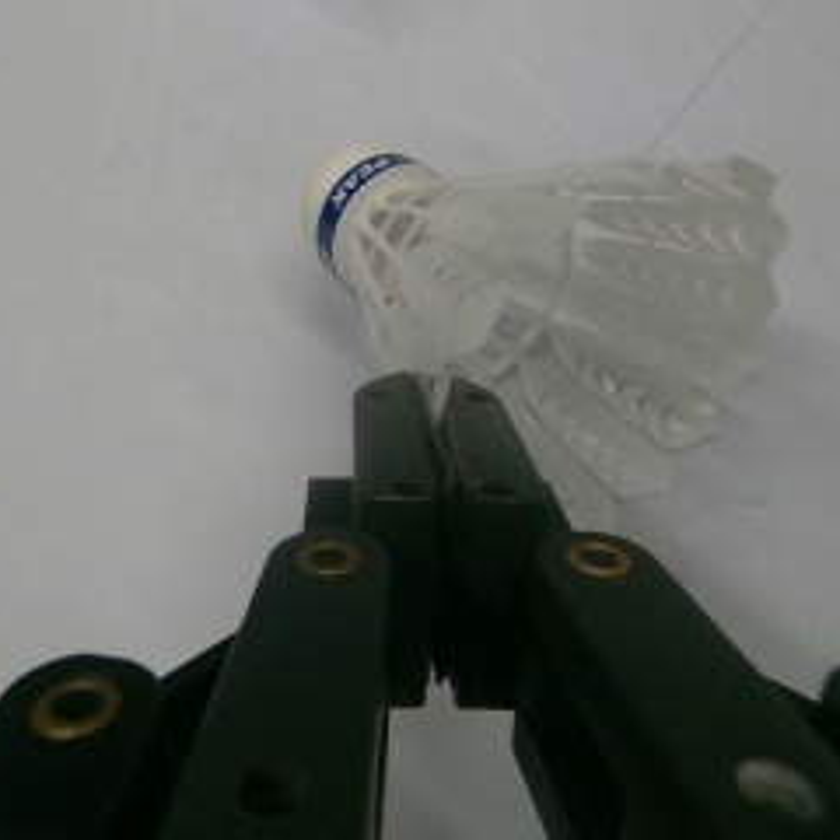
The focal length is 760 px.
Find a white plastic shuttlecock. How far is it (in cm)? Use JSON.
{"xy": [565, 285], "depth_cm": 11.5}
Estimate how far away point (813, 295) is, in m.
0.13
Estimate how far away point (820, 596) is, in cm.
11.3
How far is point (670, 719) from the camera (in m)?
0.05
